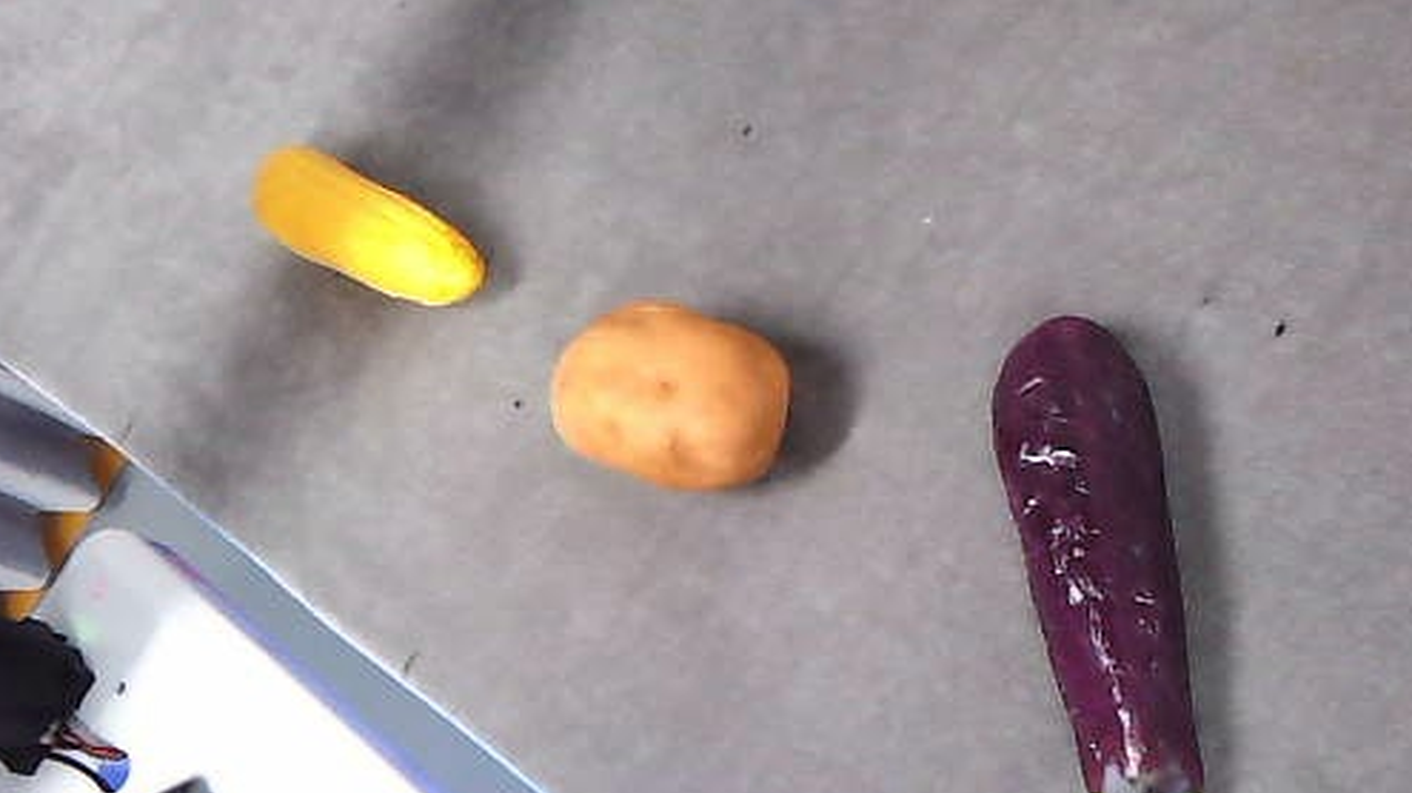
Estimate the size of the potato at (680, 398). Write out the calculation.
Real size ~ 8.3 cm
Opposite edges: (563, 356), (780, 434)
Size in the image = sqrt((780 - 563)**2 + (434 - 356)**2) = 231 px
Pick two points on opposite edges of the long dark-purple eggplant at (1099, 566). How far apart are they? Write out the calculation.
Real size ~ 4.0 cm
Opposite edges: (1028, 577), (1172, 556)
Size in the image = sqrt((1172 - 1028)**2 + (577 - 556)**2) = 146 px
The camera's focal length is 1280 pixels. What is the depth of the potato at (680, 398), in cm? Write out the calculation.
Depth = focal length * real size / size in the image = 1280 * 8.3 / 231 = 46.0 cm
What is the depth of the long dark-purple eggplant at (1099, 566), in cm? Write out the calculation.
Depth = focal length * real size / size in the image = 1280 * 4.0 / 146 = 35.1 cm
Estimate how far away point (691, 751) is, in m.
0.44
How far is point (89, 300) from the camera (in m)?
0.66
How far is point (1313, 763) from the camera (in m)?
0.36
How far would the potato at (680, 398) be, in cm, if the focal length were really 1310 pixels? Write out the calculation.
Depth = focal length * real size / size in the image = 1310 * 8.3 / 231 = 47.1 cm
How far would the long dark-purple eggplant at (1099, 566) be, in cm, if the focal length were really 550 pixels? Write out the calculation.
Depth = focal length * real size / size in the image = 550 * 4.0 / 146 = 15.1 cm
